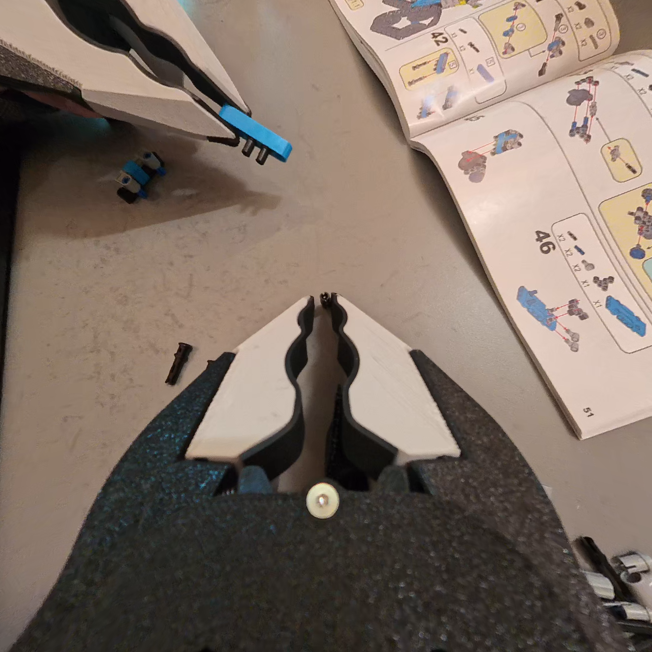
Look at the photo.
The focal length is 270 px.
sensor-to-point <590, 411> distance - 12.2 centimeters
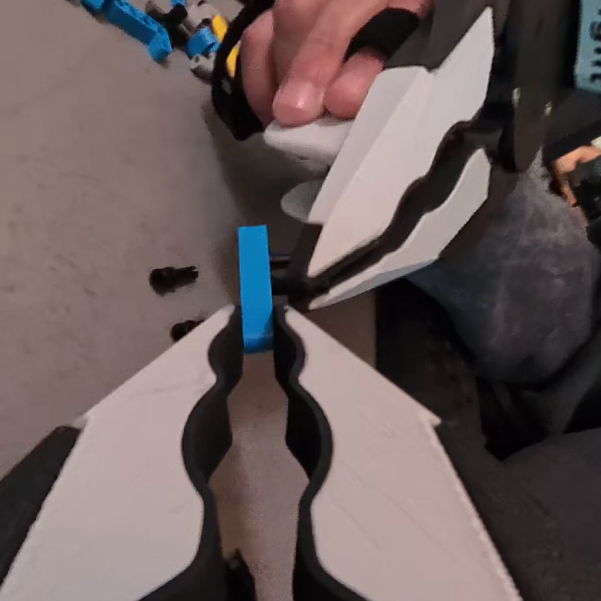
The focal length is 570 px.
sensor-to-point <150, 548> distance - 6.9 centimeters
